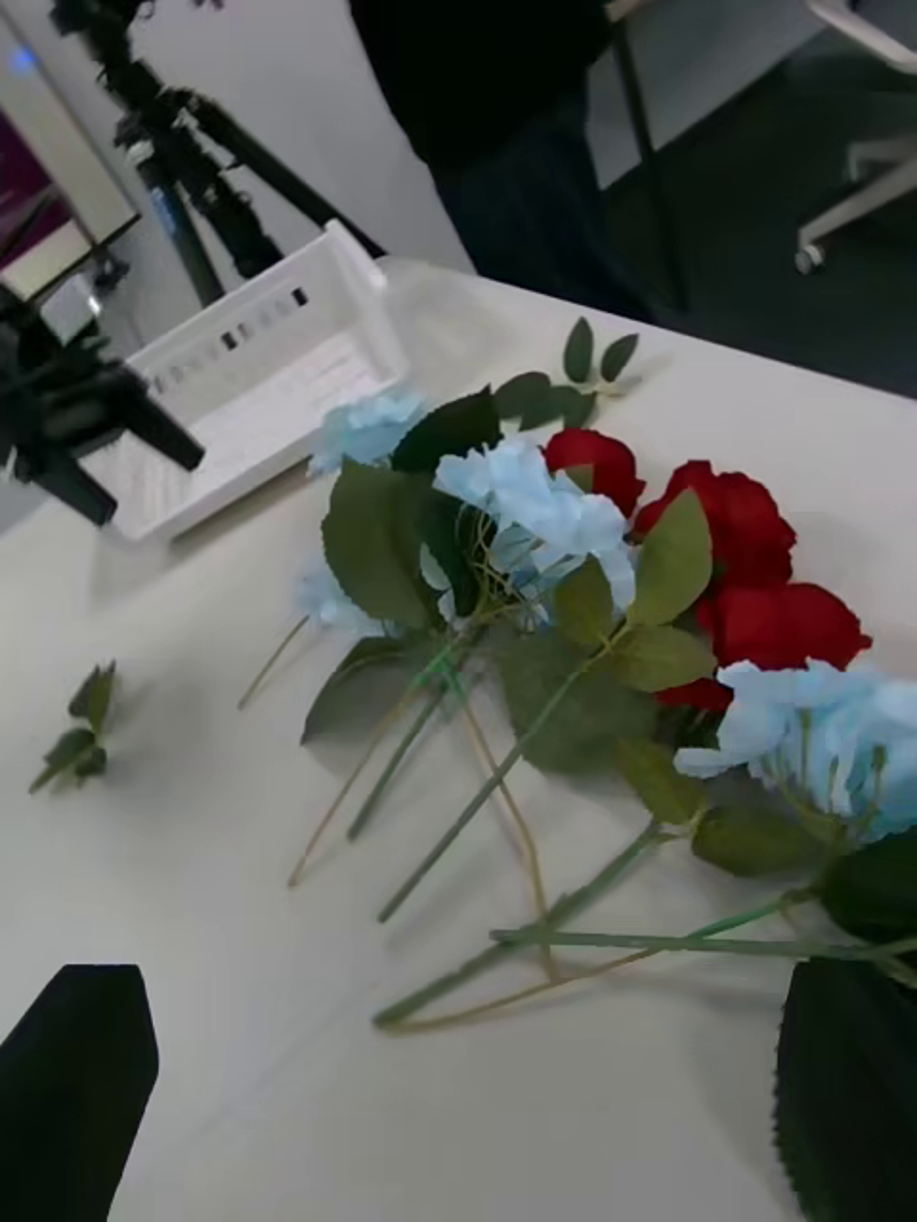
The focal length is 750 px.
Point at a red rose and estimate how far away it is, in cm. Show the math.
Pixel: (612, 468)
Edges: (554, 437), (642, 491)
Apparent size = √((642 − 554)² + (491 − 437)²) = 103 px
Actual size ≈ 6.9 cm
Distance = focal length × actual size ÷ apparent size = 750 × 6.9 ÷ 103 = 50.2 cm
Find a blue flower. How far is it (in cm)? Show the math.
Pixel: (539, 520)
Edges: (450, 456), (633, 591)
Apparent size = √((633 − 450)² + (591 − 456)²) = 227 px
Actual size ≈ 12.6 cm
Distance = focal length × actual size ÷ apparent size = 750 × 12.6 ÷ 227 = 41.6 cm
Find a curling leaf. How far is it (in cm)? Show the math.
Pixel: (677, 562)
Edges: (664, 623), (690, 490)
Apparent size = √((690 − 664)² + (623 − 490)²) = 136 px
Actual size ≈ 7.1 cm
Distance = focal length × actual size ÷ apparent size = 750 × 7.1 ÷ 136 = 39.2 cm
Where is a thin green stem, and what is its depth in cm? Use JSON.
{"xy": [577, 902], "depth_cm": 36.9}
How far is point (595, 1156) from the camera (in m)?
0.301
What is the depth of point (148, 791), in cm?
56.0
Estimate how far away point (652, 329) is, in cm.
66.0
